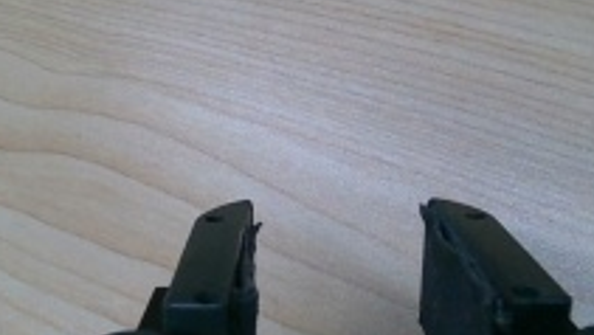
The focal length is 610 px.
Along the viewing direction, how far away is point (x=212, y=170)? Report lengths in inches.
5.9
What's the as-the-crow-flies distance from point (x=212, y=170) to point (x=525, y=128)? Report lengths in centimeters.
7.3
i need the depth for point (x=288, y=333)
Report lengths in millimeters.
127
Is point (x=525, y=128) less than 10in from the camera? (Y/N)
Y
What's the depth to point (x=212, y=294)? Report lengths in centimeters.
7.3
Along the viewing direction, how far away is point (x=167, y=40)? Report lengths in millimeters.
175
